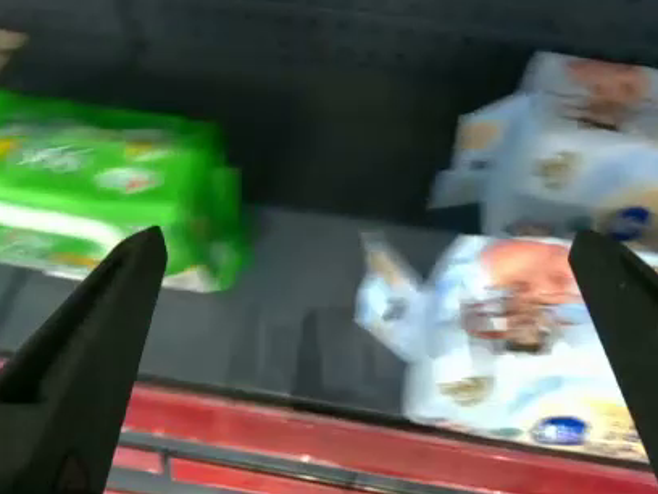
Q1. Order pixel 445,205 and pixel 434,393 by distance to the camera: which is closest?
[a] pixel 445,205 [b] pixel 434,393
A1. b

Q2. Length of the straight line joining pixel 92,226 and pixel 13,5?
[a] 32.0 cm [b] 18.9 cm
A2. a

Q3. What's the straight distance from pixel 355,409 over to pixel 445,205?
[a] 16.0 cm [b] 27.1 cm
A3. a

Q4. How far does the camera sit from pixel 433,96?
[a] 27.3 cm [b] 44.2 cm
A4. b

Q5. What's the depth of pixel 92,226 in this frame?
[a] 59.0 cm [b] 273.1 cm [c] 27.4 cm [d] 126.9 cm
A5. c

